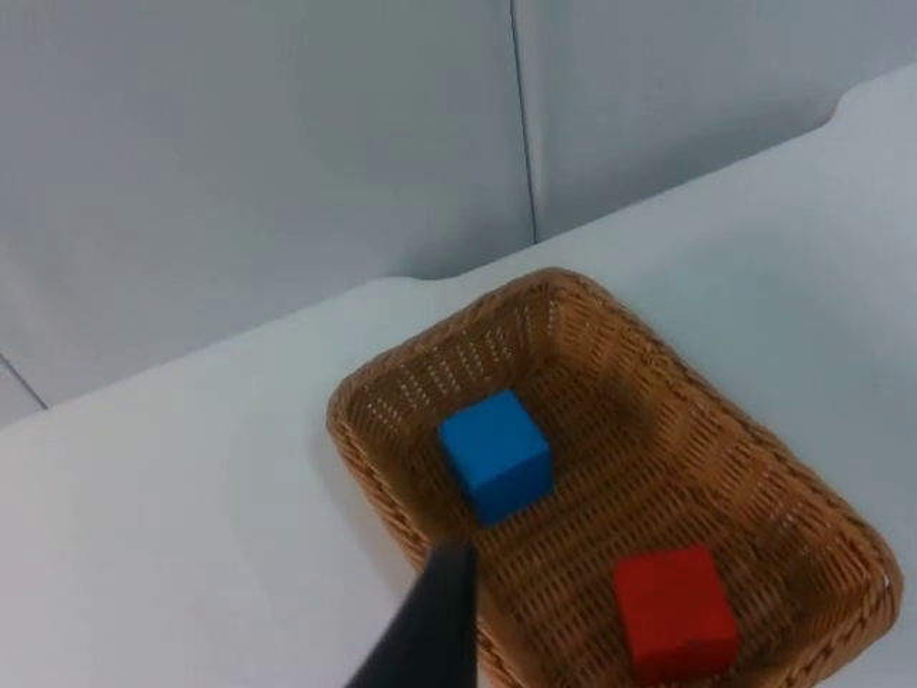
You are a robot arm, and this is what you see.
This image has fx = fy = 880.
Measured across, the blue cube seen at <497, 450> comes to five centimetres.
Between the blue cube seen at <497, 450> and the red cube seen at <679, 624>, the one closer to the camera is the red cube.
